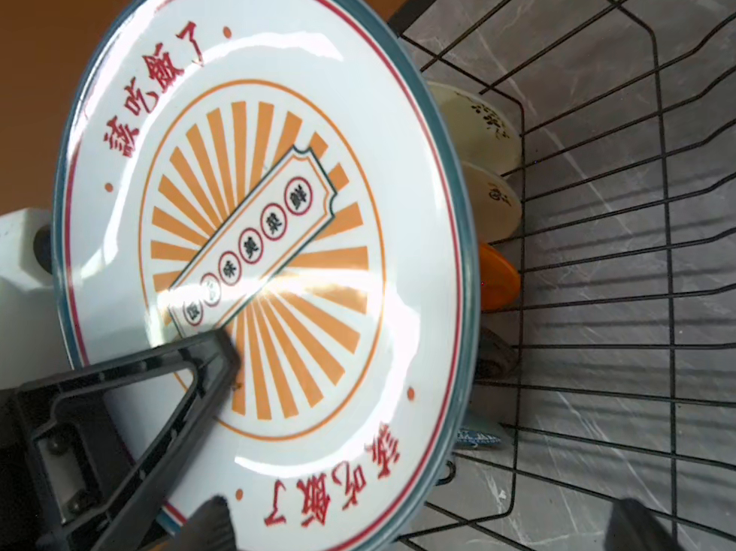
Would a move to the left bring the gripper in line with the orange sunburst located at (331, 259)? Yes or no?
Yes

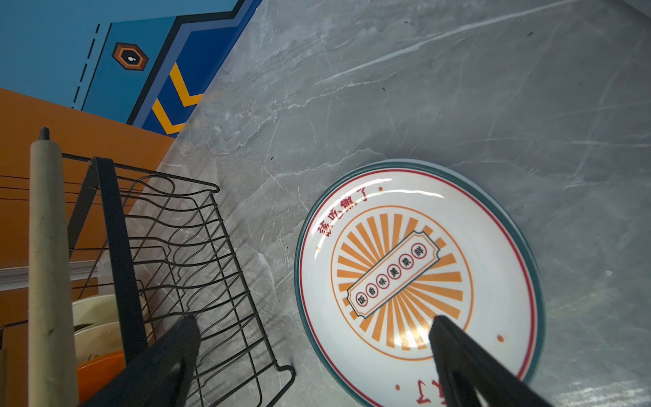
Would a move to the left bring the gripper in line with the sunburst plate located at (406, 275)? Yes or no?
No

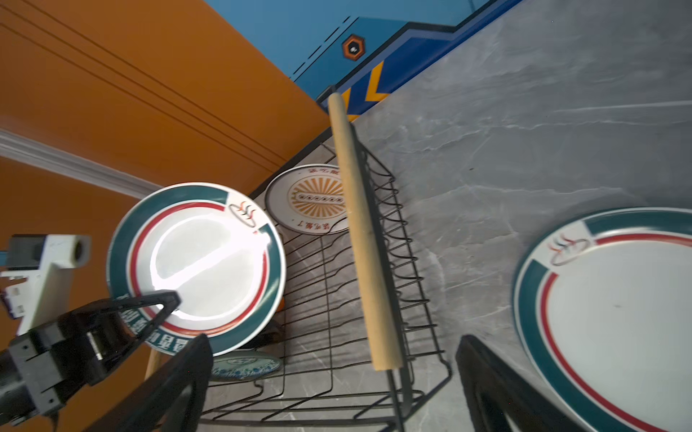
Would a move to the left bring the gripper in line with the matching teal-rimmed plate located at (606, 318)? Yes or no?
No

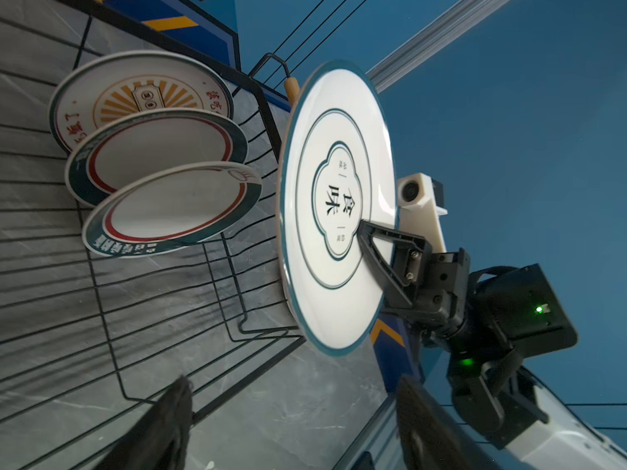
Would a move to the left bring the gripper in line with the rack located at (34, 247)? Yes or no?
Yes

